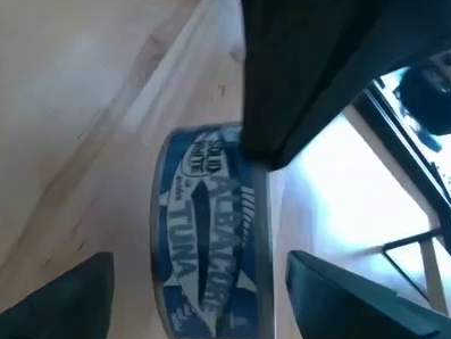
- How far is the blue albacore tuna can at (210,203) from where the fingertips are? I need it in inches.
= 0.8
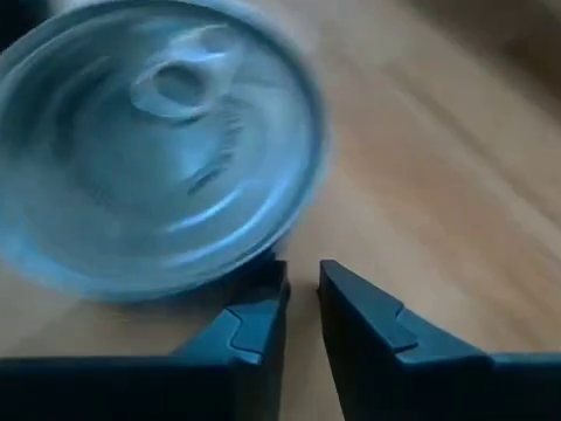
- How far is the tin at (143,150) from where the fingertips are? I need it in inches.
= 2.3
